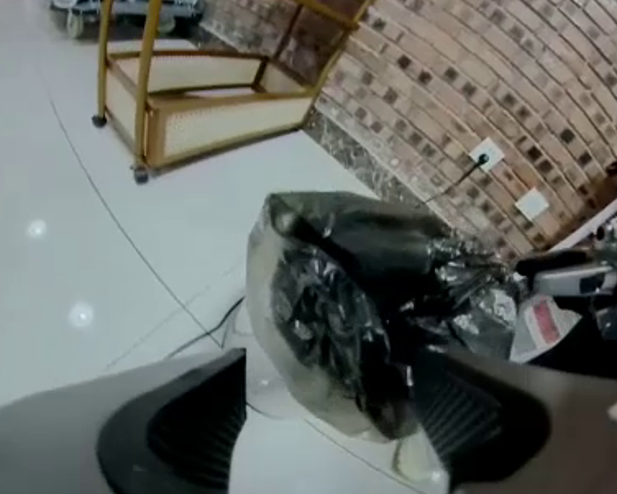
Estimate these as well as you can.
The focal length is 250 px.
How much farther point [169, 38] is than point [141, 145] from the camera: 21.4 inches.
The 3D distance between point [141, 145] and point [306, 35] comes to 30.3 inches.
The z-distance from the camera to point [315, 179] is 32.7 inches.
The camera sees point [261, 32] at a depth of 33.3 inches.
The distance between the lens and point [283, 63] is 34.6 inches.
